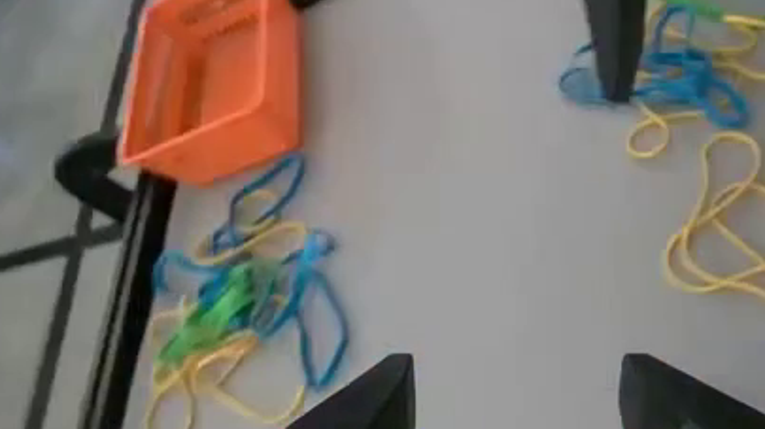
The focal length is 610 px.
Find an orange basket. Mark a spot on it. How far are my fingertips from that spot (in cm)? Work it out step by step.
Where the fingertips would meet: pixel (517, 384), depth ≈ 11.0 cm
Orange basket: pixel (214, 102), depth ≈ 45.9 cm
Forward = object depth − fingertip depth = 45.9 − 11.0 = 34.9 cm
Right of the fingertips ≈ -19.6 cm
Down from the fingertips ≈ -15.1 cm
Distance = √(forward² + right² + down²) = √(34.9² + (-19.6)² + (-15.1)²) = 42.8 cm
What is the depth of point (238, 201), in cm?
41.0
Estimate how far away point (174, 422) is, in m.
0.359
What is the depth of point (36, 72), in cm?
237.9
